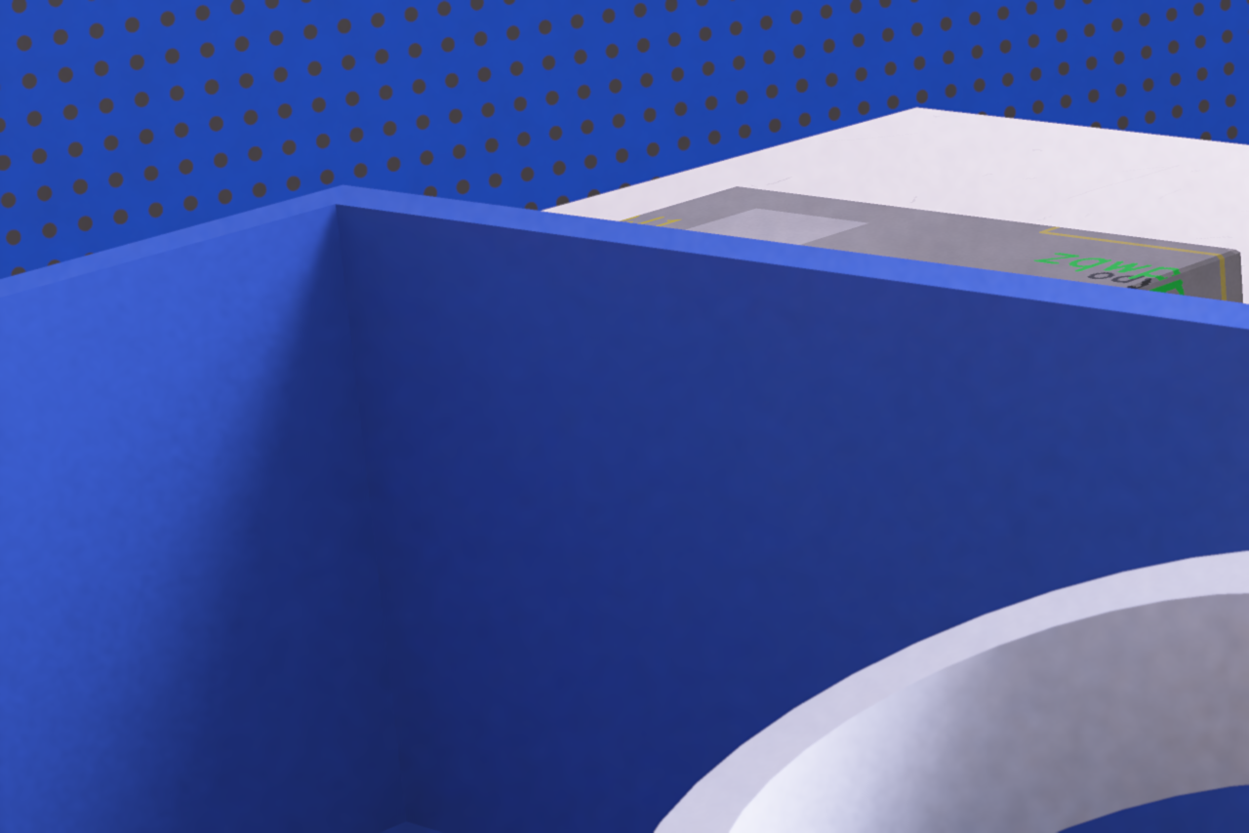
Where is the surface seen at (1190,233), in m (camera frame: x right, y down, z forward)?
(0.163, -0.053, 1.127)

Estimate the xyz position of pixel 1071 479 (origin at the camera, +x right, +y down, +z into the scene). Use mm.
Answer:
(67, 9, 580)

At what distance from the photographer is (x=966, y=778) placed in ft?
1.460

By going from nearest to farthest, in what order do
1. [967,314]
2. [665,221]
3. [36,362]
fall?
1. [967,314]
2. [36,362]
3. [665,221]

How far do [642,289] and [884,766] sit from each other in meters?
0.208

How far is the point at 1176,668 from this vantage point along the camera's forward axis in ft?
1.442

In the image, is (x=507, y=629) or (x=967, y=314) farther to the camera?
(x=507, y=629)

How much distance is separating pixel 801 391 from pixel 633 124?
148.16 inches

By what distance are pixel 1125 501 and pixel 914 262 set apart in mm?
57

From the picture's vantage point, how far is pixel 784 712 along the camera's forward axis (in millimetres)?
639

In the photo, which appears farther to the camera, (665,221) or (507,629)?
(665,221)

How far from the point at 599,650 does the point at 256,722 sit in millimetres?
67

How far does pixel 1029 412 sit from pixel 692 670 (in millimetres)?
96

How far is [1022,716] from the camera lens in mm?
445

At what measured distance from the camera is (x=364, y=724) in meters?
0.711

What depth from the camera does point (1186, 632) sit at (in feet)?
1.434

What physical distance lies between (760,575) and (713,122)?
379.7 centimetres

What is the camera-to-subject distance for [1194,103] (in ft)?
15.488

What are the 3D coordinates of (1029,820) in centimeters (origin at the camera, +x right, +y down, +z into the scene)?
(4.7, 4.6, 44.8)

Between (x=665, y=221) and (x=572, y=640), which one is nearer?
(x=572, y=640)

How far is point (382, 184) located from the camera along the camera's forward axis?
423.6 centimetres

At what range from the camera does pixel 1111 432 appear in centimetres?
57.2

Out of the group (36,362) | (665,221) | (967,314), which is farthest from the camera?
(665,221)
